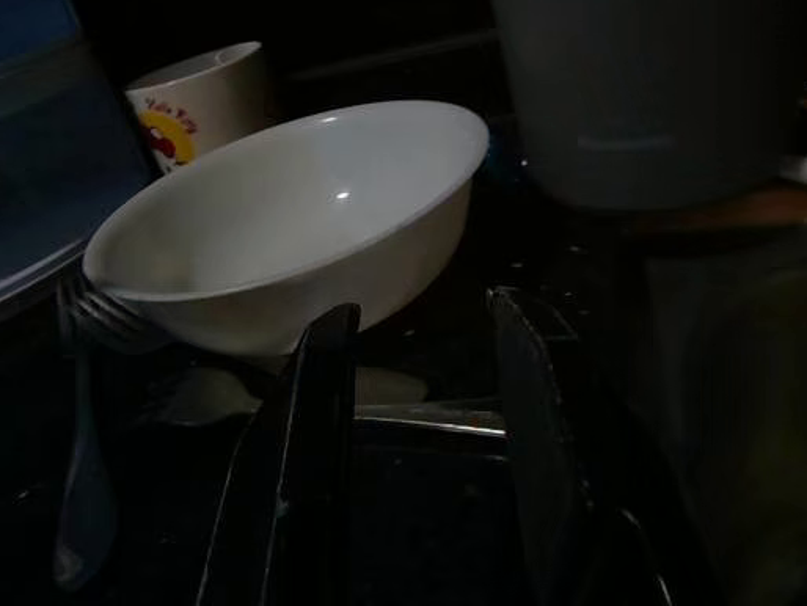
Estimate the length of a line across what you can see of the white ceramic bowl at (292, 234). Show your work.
Physical size: about 12.5 cm
Edges: (111, 293), (470, 178)
Size in the image = sqrt((470 - 111)^2 + (293 - 178)^2) = 377 px
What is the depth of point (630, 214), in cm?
25.5
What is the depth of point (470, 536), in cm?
14.5
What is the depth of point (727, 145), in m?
0.236
